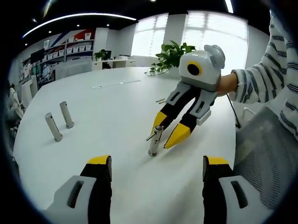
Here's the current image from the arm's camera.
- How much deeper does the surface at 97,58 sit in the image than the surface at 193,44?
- Around 42cm, I think.
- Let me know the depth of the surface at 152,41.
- Estimated at 271cm.
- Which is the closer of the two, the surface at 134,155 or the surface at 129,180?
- The nearer one is the surface at 129,180.
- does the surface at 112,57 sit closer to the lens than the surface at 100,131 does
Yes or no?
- no
